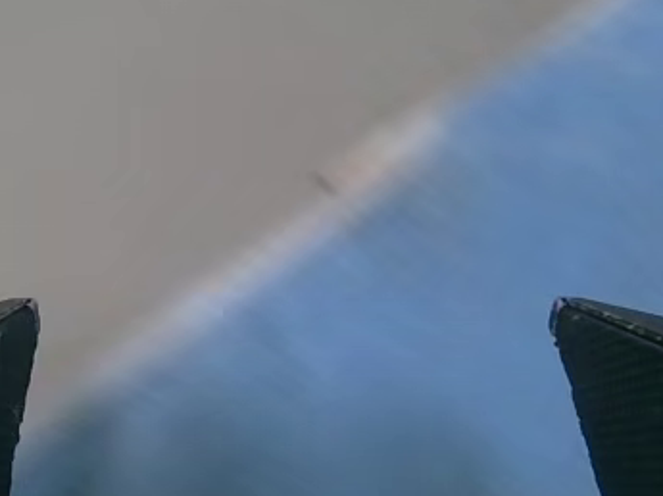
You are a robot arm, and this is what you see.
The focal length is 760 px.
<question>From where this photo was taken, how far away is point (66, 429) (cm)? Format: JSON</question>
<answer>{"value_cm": 15.7}</answer>
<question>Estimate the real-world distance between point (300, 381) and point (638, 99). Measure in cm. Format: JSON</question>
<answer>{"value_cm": 16.9}</answer>
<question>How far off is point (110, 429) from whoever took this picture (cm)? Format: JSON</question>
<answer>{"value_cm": 15.6}</answer>
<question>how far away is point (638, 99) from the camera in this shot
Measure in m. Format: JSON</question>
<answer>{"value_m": 0.271}</answer>
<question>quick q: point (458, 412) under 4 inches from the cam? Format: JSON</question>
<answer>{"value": false}</answer>
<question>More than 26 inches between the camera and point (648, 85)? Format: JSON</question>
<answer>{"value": false}</answer>
